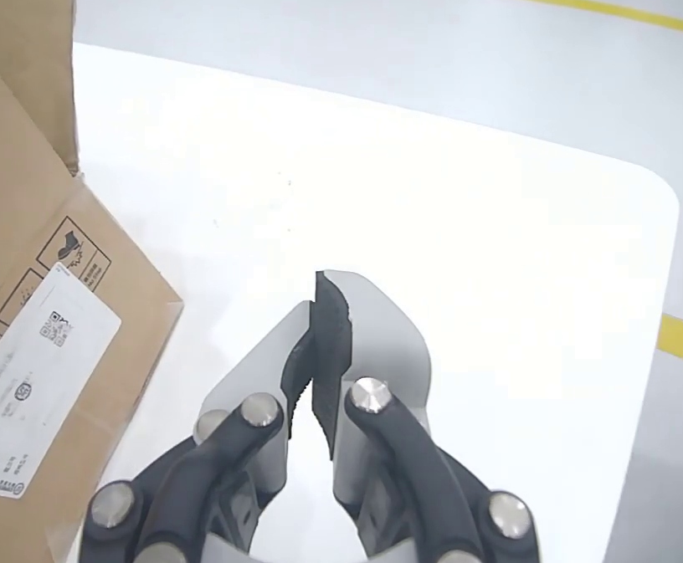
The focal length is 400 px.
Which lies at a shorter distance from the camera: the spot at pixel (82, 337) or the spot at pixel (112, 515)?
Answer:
the spot at pixel (112, 515)
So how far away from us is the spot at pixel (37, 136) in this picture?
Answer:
19.9 cm
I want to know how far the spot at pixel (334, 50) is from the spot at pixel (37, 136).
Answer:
175.9 cm
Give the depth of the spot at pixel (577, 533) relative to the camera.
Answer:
24.7 cm
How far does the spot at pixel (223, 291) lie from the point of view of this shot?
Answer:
36.8 cm
